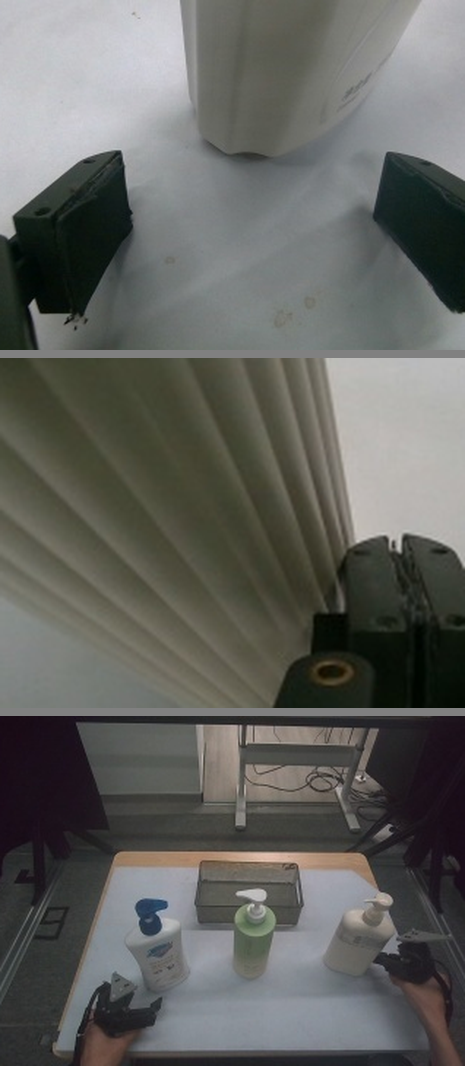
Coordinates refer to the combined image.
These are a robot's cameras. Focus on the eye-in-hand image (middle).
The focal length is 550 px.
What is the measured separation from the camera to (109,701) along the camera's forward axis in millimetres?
144

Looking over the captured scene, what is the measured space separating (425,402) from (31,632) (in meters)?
0.131

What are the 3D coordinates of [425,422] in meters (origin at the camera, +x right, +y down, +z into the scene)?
(0.058, -0.034, 0.159)

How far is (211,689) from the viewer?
3.57 inches

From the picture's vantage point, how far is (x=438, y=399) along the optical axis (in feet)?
0.532

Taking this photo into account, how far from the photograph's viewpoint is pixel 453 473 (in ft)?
0.486

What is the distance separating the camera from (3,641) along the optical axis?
16.1cm

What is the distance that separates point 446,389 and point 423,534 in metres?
0.052

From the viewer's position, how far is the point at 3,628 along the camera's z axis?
0.536ft

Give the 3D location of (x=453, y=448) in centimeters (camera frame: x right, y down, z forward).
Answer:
(6.4, -2.5, 15.2)

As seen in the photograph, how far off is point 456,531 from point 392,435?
0.124 feet

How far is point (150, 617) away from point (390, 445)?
10.9 centimetres

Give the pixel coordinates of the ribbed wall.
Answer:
(102, 437)

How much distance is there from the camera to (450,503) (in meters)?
0.144

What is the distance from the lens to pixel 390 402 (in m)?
0.167
